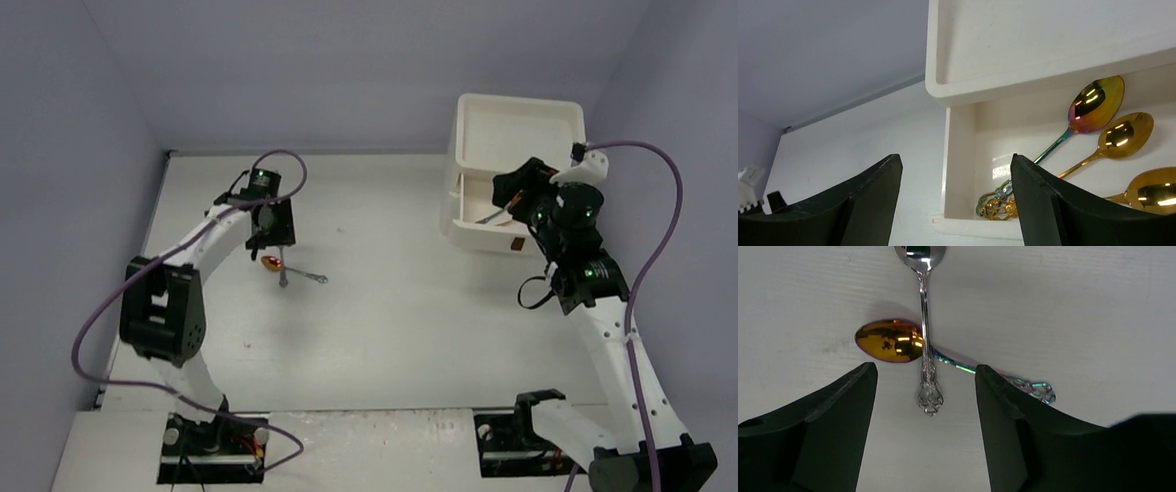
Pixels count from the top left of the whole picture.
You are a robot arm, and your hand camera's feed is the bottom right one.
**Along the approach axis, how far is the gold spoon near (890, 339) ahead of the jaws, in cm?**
around 4.0 cm

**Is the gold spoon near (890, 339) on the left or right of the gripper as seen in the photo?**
left

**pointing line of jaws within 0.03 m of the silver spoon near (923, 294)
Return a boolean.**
true

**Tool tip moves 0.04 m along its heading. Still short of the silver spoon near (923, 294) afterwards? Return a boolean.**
true

